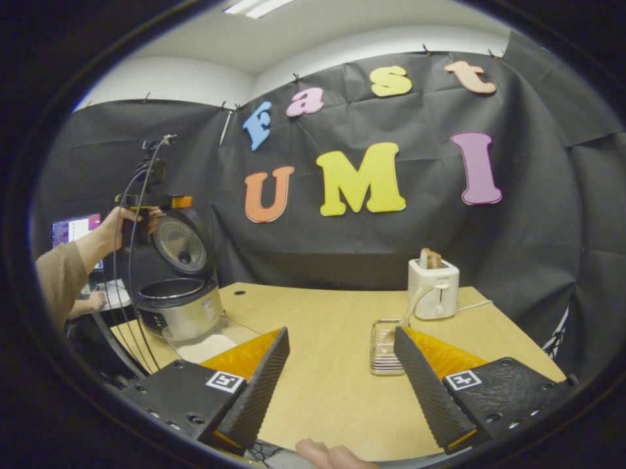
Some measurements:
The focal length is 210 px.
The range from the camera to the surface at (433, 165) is 64.4 cm.
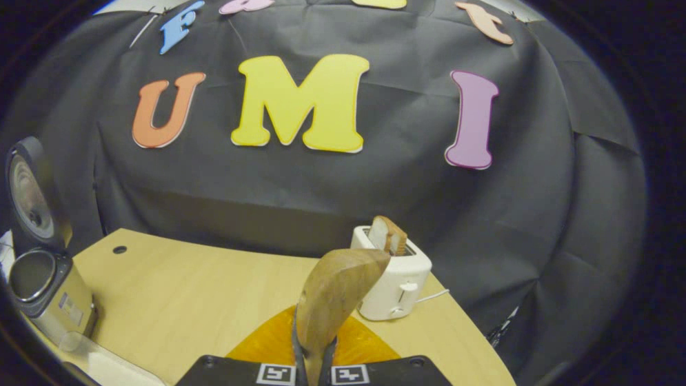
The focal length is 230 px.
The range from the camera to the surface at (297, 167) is 56.2 cm.
